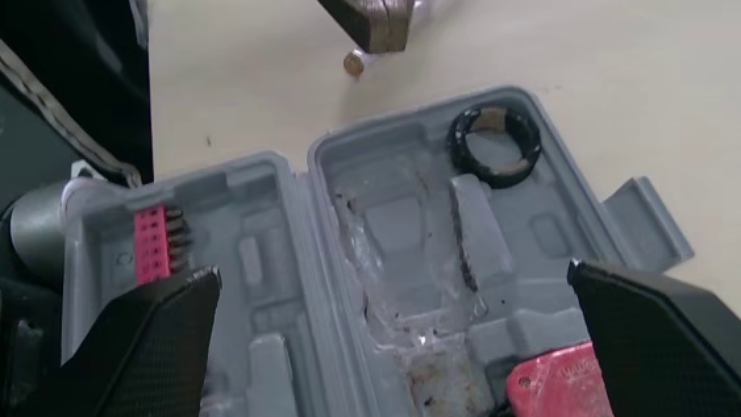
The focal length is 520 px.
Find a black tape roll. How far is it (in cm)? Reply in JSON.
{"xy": [459, 141], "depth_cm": 25.9}
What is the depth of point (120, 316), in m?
0.072
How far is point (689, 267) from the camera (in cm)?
23.6
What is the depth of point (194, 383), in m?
0.085
